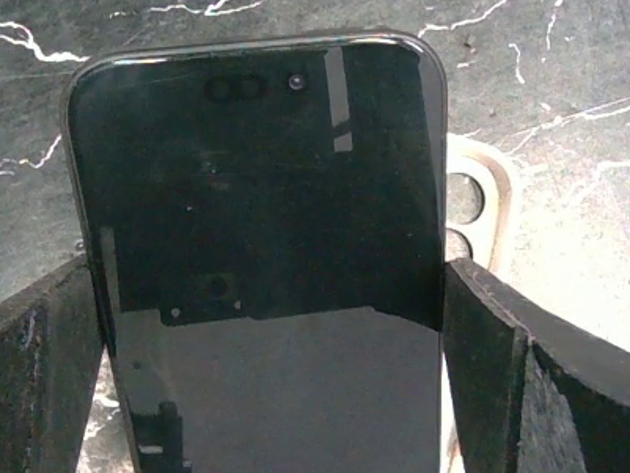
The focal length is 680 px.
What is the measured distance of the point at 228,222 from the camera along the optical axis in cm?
13.7

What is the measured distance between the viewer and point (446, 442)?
19.9 centimetres

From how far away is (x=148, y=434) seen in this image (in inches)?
6.01

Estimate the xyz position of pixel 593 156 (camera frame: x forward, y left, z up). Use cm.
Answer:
(21.4, -8.8, 2.5)

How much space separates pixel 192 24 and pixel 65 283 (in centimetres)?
11.0

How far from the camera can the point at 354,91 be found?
131 mm

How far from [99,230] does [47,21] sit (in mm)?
97

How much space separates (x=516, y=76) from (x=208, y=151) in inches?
4.84

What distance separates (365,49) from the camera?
0.421ft

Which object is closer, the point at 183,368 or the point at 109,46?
the point at 183,368

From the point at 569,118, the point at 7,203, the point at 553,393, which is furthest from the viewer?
the point at 569,118

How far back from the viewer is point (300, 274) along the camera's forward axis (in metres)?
0.142

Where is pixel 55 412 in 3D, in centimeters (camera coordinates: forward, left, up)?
(11.6, 4.4, -2.9)

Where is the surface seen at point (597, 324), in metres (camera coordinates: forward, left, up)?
(0.209, -0.086, -0.026)

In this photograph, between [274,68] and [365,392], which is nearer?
[274,68]

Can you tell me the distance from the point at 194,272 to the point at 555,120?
13.3 cm

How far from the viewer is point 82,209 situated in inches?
5.29

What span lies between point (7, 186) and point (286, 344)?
0.102 meters

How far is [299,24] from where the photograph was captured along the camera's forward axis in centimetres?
20.8

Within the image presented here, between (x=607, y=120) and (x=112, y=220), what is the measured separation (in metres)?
0.160

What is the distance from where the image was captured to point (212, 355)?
14.7 centimetres

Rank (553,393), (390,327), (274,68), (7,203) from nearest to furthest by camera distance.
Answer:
(553,393)
(274,68)
(390,327)
(7,203)

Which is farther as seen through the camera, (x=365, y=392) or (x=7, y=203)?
(x=7, y=203)
